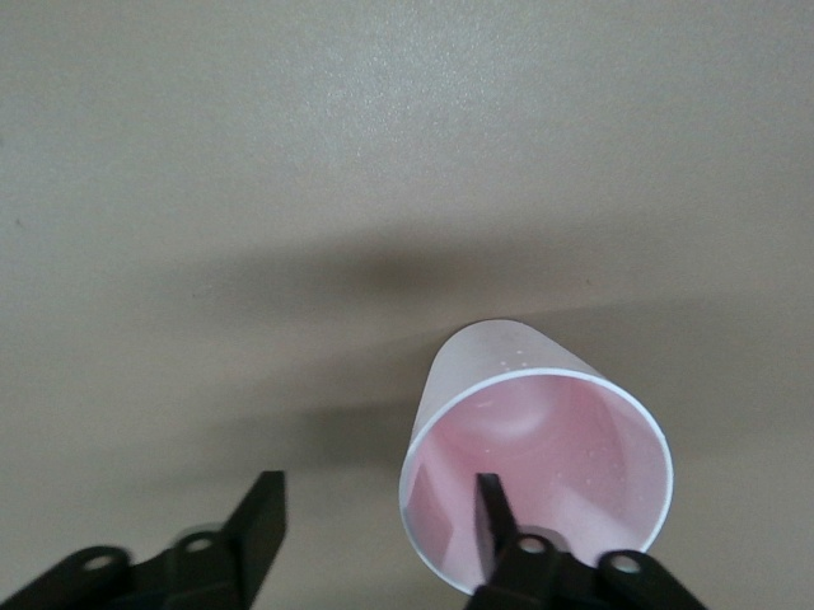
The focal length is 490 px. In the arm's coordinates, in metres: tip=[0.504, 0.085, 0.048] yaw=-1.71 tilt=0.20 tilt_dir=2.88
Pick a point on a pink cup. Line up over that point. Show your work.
Pink cup: at (534, 420)
Going straight down, the gripper lands at: (390, 414)
Offset right in the picture ≈ 0.062 m
Offset up in the picture ≈ 0.002 m
Picture right, in the arm's axes = (cos(yaw), sin(yaw)) = (cos(-1.71), sin(-1.71)) = (-0.139, -0.990)
Picture up, in the arm's axes = (-sin(yaw), cos(yaw)) = (0.990, -0.139)
Move = offset right × picture right + offset up × picture up = 0.062 × (-0.139, -0.990) + 0.002 × (0.990, -0.139) = (-0.007, -0.062) m
Goal = tip + move = (0.504, 0.085) + (-0.007, -0.062) = (0.497, 0.023) m
Length of the move = √((-0.007)² + (-0.062)²) = 0.062 m
Lined up already (within 0.02 m)? 0.062 ≥ 0.02, so no
